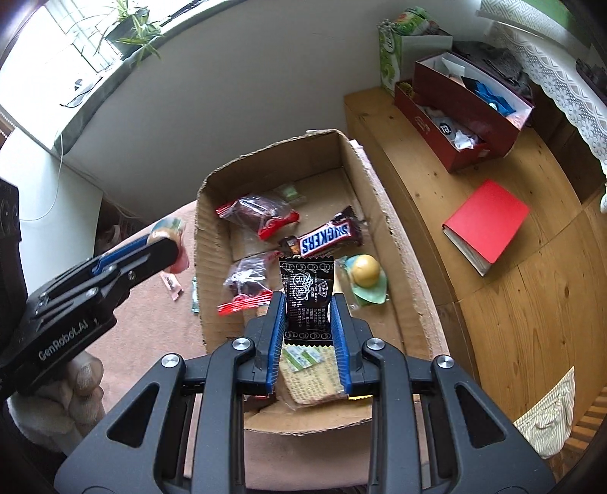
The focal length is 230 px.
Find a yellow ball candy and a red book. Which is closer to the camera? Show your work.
Yellow ball candy: pixel (365, 268), depth ≈ 20.2 cm
Red book: pixel (481, 228), depth ≈ 39.9 cm
Compare the depths: 20.2 < 39.9
Closer to the camera: yellow ball candy
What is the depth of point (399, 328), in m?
0.195
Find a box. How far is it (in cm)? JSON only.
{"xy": [332, 172], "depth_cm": 27.2}
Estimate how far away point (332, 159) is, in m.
0.258
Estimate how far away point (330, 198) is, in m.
0.260
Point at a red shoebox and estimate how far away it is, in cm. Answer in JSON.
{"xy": [452, 158], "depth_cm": 45.5}
